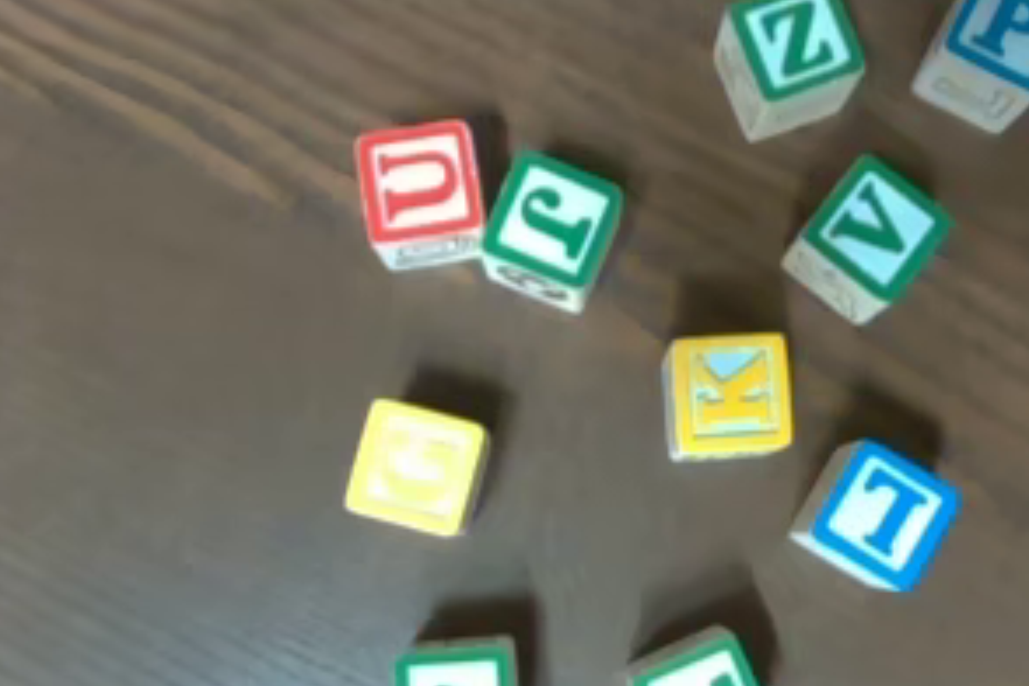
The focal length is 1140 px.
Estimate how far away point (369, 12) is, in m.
0.333
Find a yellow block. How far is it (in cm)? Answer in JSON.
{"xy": [418, 463], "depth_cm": 29.4}
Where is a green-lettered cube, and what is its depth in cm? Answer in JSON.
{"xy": [456, 680], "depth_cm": 29.1}
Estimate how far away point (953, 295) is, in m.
0.330
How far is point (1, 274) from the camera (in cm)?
32.6
